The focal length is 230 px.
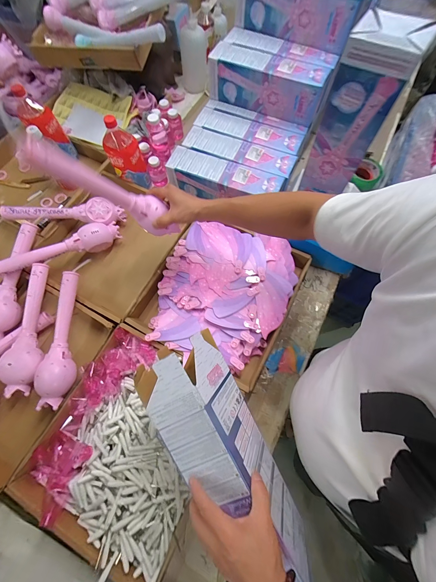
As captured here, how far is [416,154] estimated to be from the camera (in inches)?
27.95

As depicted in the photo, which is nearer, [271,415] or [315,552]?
[271,415]

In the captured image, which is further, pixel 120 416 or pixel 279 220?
pixel 120 416

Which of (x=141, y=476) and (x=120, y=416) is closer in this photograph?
(x=141, y=476)

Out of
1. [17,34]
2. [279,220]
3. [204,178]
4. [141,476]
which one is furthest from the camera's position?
[17,34]

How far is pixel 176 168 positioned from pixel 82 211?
29.6 centimetres

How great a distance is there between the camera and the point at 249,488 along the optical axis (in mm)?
326

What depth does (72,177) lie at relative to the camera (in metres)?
0.385

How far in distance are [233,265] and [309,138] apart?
0.578 meters

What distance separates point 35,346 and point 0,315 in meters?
0.131

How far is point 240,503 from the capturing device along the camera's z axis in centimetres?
32.8

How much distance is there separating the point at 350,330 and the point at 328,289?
2.684 ft

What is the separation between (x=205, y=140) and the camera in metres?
0.719

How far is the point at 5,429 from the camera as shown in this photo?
55.7 cm

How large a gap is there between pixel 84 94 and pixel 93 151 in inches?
9.81

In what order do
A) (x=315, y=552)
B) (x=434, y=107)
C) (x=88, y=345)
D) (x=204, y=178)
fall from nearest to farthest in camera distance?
(x=88, y=345) < (x=204, y=178) < (x=434, y=107) < (x=315, y=552)

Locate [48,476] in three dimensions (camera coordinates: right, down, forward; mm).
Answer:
(-360, 394, 499)

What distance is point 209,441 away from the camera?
0.330m

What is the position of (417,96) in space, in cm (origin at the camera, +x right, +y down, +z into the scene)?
(137.9, -134.4, 162.4)

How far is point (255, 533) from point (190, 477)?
0.338 ft

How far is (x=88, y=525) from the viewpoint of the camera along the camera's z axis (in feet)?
1.484

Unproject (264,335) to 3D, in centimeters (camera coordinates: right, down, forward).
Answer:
(11.0, 10.4, 55.2)

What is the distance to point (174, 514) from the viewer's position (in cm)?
45.0
